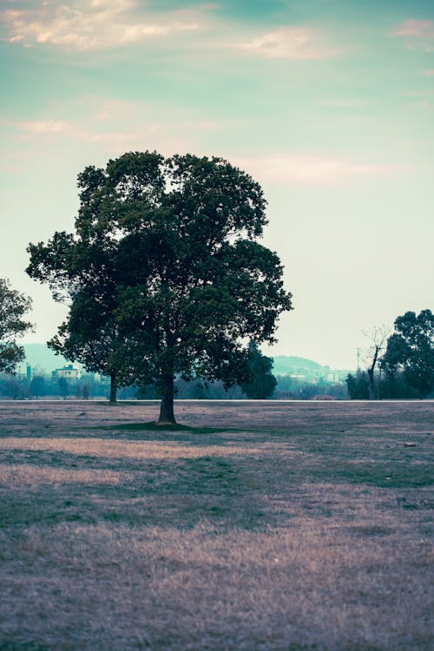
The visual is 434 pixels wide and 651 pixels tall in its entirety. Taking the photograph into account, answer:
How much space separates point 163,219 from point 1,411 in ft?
110

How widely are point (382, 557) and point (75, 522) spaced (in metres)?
5.18

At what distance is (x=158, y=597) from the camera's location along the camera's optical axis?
28.7 feet

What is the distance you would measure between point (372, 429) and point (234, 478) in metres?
28.8

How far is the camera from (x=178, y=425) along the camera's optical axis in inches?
1732

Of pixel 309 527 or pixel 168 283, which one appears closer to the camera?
pixel 309 527

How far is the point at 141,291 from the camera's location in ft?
131

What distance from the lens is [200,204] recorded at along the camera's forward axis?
41.2m

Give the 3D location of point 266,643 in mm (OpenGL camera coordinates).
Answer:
(449, -2912, -7312)

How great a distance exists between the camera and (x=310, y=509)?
48.8ft

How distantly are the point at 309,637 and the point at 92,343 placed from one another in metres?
51.4

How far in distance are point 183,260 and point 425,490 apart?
25371 millimetres

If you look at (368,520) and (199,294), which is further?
(199,294)

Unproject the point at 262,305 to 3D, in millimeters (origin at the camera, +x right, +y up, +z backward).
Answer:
(2330, 1043, -40844)

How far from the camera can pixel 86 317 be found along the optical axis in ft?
137

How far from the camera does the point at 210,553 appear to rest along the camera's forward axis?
36.1ft

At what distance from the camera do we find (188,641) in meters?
7.36

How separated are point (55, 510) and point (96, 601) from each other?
19.5 ft

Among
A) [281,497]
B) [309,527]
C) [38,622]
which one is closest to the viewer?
[38,622]

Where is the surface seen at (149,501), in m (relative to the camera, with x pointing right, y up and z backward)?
(-1.32, -3.46, -15.70)

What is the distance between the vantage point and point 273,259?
42375 millimetres

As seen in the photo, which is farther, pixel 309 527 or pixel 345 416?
pixel 345 416

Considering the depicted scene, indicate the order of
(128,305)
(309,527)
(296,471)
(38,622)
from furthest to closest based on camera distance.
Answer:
(128,305)
(296,471)
(309,527)
(38,622)
